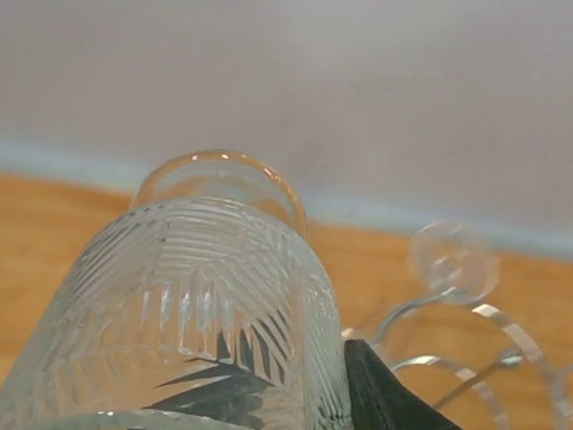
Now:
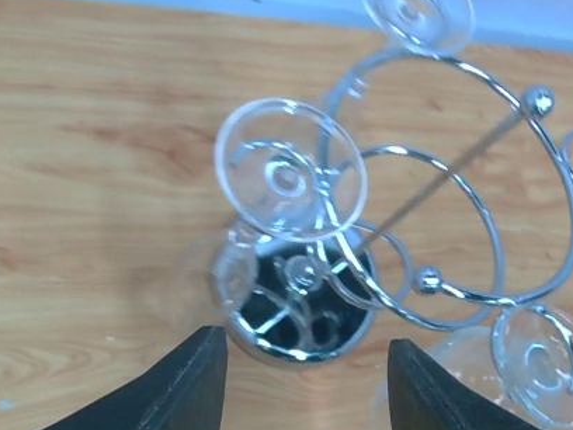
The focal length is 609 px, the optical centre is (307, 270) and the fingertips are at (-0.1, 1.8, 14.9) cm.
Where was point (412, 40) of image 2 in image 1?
[446, 290]
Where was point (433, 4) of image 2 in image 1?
[466, 261]
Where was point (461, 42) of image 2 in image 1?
[484, 292]
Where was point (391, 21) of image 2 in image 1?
[430, 276]
